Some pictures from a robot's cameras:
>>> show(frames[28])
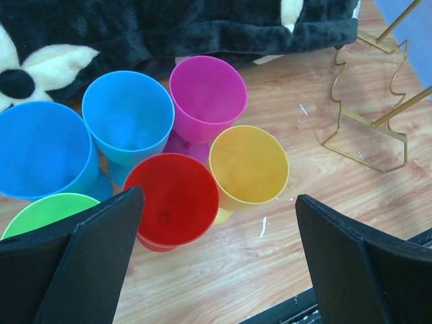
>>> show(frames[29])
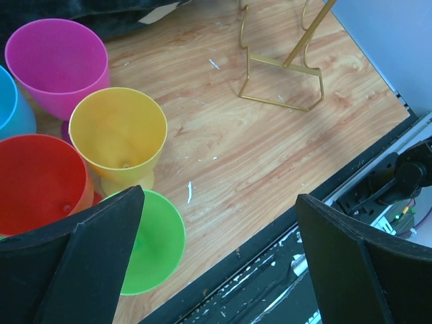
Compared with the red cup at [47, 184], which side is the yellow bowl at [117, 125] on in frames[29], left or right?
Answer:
right
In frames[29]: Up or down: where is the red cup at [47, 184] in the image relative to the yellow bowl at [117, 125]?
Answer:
down
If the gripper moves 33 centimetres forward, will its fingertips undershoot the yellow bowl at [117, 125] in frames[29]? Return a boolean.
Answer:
false
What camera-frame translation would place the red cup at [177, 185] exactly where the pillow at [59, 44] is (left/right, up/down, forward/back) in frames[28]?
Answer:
left by 12.0 centimetres, up by 14.5 centimetres, back by 1.4 centimetres
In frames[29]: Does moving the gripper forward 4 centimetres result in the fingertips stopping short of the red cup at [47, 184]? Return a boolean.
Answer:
true
